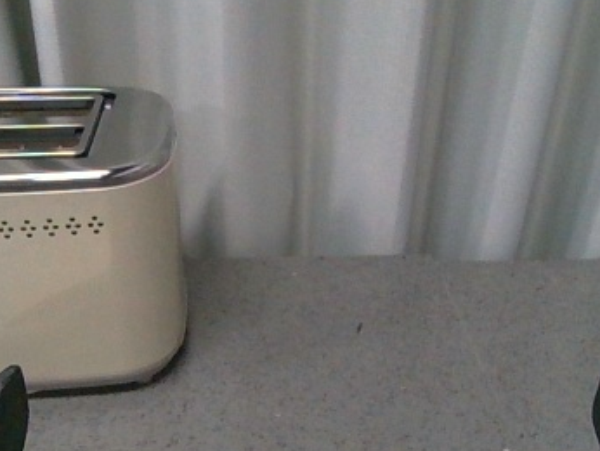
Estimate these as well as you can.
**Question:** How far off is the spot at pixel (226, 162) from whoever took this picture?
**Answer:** 619 mm

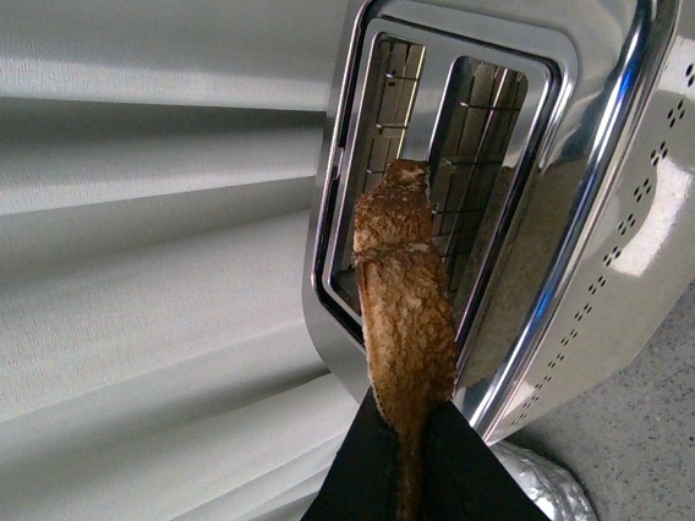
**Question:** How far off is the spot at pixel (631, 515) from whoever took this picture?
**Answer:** 346 mm

